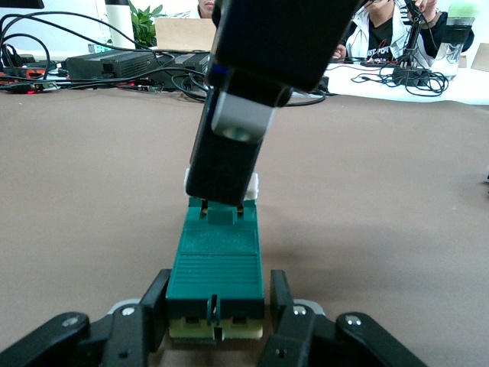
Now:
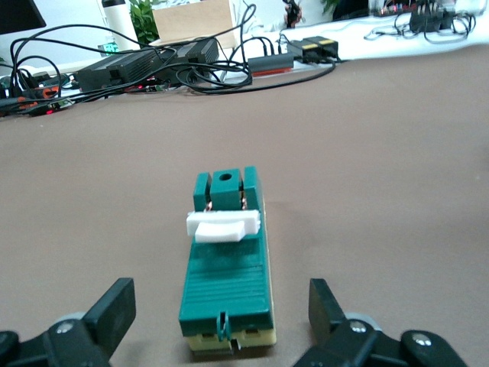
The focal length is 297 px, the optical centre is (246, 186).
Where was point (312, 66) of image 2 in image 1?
[303, 95]
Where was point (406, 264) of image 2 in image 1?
[390, 275]
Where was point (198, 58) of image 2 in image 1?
[195, 67]
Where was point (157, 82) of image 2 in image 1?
[150, 82]
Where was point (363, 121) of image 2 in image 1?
[350, 148]
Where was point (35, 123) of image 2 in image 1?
[13, 100]
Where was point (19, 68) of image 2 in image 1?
[5, 43]
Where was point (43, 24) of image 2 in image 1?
[41, 6]
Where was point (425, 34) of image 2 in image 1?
[406, 86]
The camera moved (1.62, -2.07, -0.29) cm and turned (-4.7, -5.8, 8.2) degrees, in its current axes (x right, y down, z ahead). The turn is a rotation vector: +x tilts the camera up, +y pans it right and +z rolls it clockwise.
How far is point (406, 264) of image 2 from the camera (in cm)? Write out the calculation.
Match in image 1: (390, 275)
Lens distortion: small
Without the rotation = (390, 275) rotated by (4.7, 5.8, -8.2) degrees = (436, 229)
Disparity in y = 229 − 264 = -35 px
Pixels from centre = 229 − 186 = 43 px
Depth = (focal length × move down − pixels from centre × move ahead) / disparity = (297 × (-2.07) − 43 × (-0.29)) / (-35) = (-614.79 − (-12.47)) / (-35) = -602.32 / (-35) = 17.2 cm
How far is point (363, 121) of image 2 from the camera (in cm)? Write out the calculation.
Match in image 1: (350, 148)
Lens distortion: small
Without the rotation = (350, 148) rotated by (4.7, 5.8, -8.2) degrees = (378, 103)
Disparity in y = 103 − 121 = -18 px
Pixels from centre = 103 − 186 = -83 px
Depth = (focal length × move down − pixels from centre × move ahead) / disparity = (297 × (-2.07) − (-83) × (-0.29)) / (-18) = (-614.79 − 24.07) / (-18) = -638.86 / (-18) = 35.5 cm
